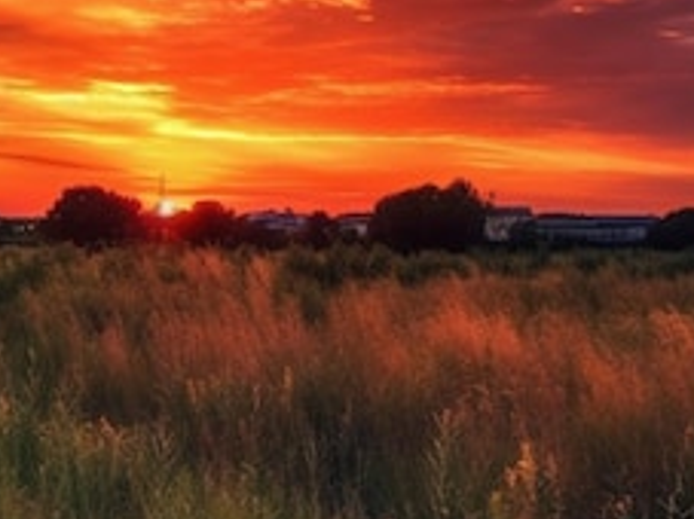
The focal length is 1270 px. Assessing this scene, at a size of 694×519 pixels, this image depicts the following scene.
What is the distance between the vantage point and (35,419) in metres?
7.55

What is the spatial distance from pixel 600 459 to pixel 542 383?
4.96 feet

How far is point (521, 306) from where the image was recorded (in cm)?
1707

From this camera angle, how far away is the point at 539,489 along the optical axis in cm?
664

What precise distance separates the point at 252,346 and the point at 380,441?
109 inches

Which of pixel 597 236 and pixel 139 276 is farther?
pixel 597 236

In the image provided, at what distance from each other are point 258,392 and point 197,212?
2179 inches

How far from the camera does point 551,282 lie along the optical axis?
2284cm

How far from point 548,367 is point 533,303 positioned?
8.90m

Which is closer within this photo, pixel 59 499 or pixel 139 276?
pixel 59 499

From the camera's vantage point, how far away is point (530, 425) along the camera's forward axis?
26.4 feet

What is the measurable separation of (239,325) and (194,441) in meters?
4.13

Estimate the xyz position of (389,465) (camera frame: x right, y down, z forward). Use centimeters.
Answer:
(23, 121, 766)

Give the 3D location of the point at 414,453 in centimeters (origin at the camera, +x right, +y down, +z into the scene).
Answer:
(39, 118, 792)

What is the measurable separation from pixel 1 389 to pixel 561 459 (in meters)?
4.08

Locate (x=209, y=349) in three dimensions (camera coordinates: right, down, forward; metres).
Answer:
(-1.17, 0.77, 10.76)

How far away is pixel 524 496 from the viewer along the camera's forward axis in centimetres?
606

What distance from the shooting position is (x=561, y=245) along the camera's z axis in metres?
58.2

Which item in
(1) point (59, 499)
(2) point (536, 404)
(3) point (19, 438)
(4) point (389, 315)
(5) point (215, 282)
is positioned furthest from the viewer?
(5) point (215, 282)

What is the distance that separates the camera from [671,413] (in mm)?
8042

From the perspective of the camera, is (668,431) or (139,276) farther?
(139,276)

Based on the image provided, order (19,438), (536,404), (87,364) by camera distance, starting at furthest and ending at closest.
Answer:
(87,364) → (536,404) → (19,438)

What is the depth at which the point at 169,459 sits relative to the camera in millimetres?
6708
